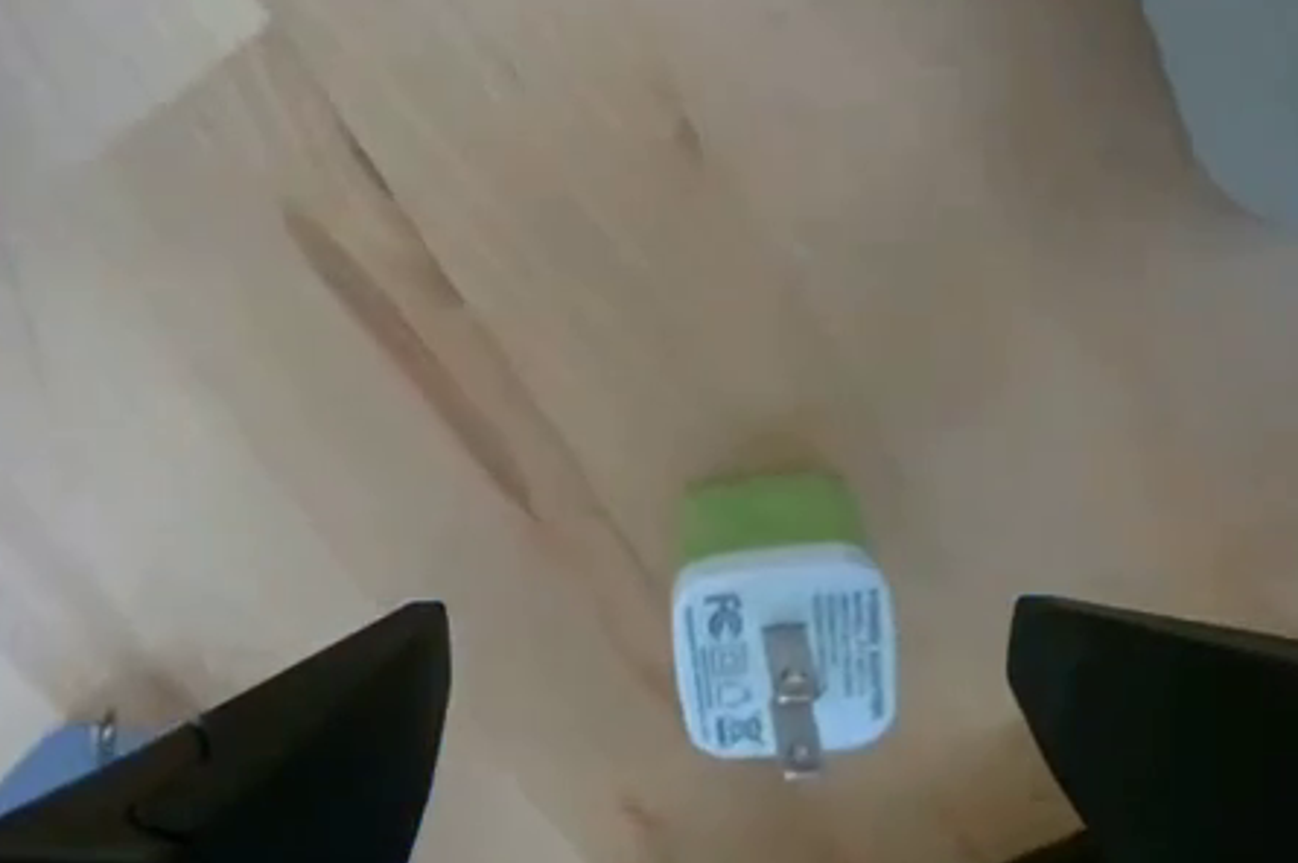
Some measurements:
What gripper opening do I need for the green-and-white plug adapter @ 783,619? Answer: 31 mm.
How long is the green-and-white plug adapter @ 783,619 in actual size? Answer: 50 mm.
